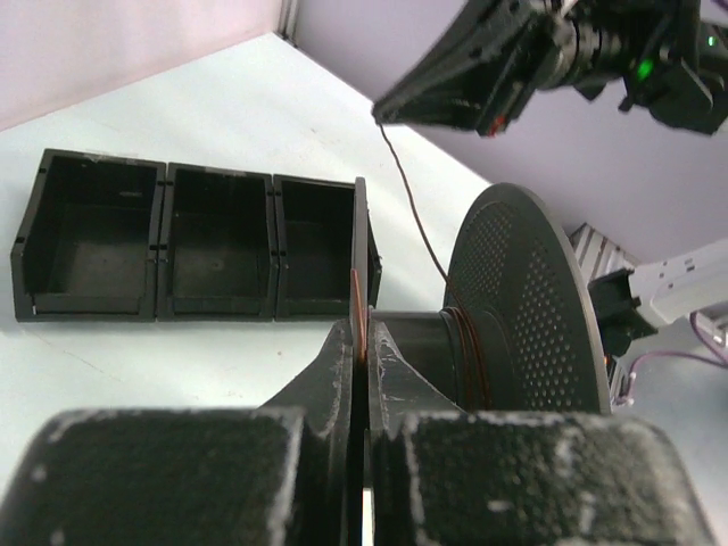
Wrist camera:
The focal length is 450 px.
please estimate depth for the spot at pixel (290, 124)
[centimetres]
74.4
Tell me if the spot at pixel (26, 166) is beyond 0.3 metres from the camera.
yes
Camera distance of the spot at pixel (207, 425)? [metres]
0.034
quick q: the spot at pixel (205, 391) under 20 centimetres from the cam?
no
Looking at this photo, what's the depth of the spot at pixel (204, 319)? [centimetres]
47.6
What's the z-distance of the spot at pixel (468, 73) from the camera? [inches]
12.0
